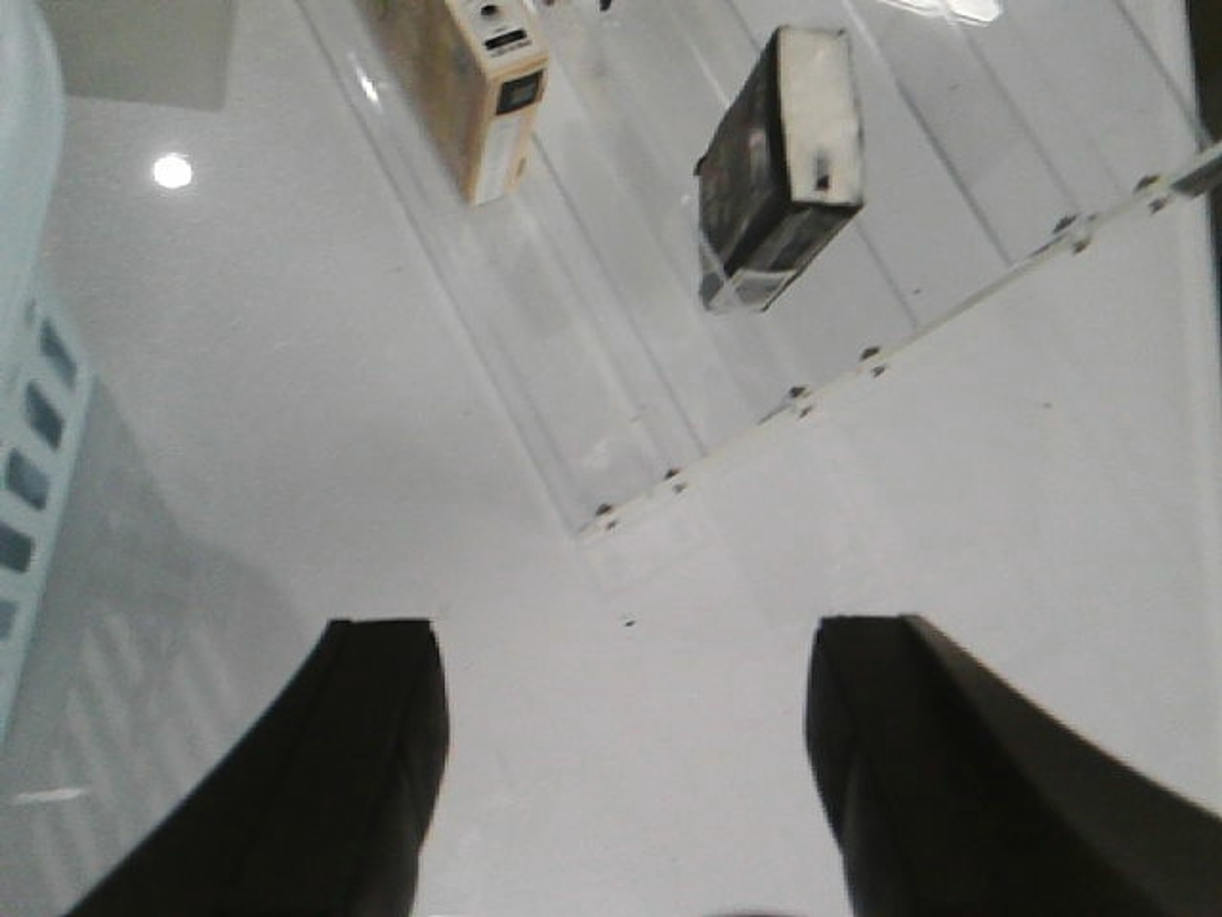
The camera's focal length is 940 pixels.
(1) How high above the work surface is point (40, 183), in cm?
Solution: 17.7 cm
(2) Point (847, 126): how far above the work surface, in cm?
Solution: 15.2 cm
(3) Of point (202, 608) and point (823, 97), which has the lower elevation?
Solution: point (202, 608)
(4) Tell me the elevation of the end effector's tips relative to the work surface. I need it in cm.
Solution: 23.8 cm
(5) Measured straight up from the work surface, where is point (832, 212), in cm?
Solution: 14.7 cm
